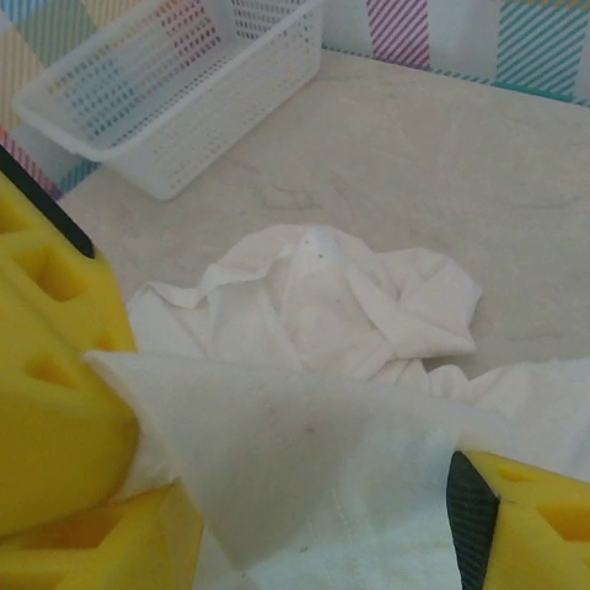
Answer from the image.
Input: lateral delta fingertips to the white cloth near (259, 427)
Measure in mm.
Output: left by 11
